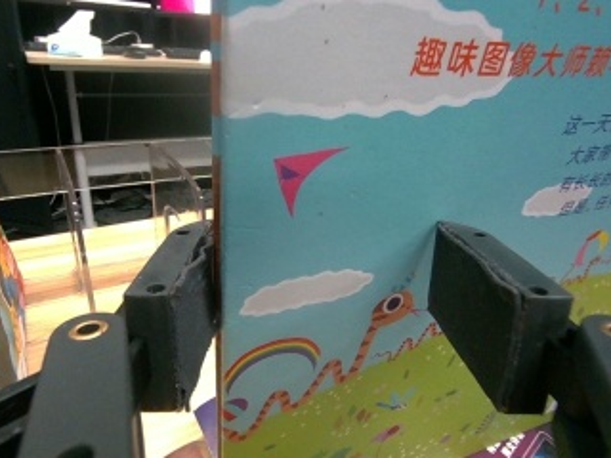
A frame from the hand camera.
Operator: What's the z-distance of point (201, 300) from the camera?
Robot: 8.2 cm
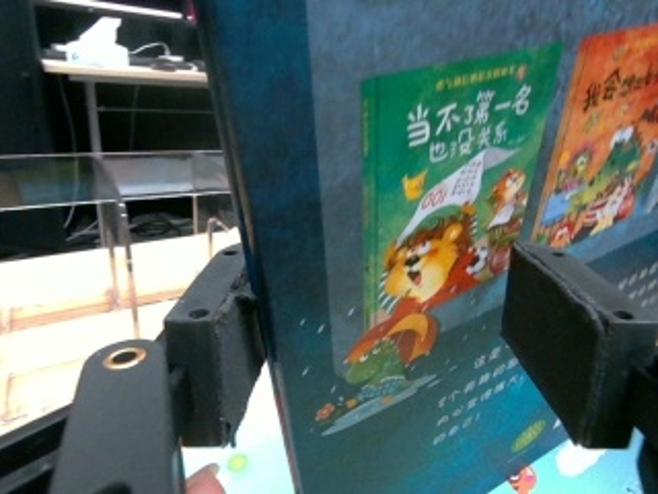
Operator: What's the z-distance of point (251, 377) from the camera?
Robot: 8.4 cm
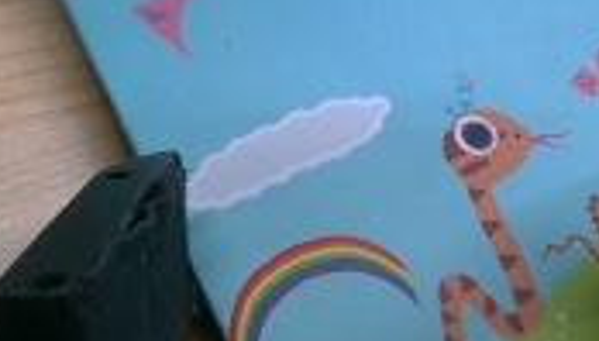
Operator: What's the z-distance of point (514, 229) from the camera?
Robot: 9.6 cm
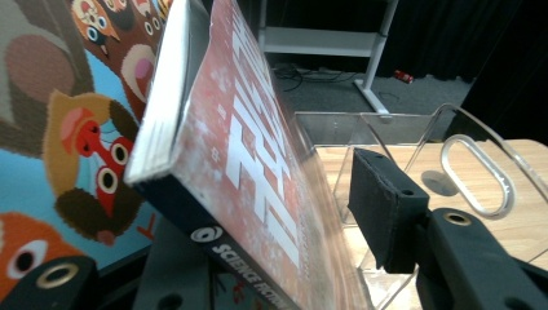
Operator: What's the z-distance of point (334, 106) from the camera?
Robot: 175.2 cm
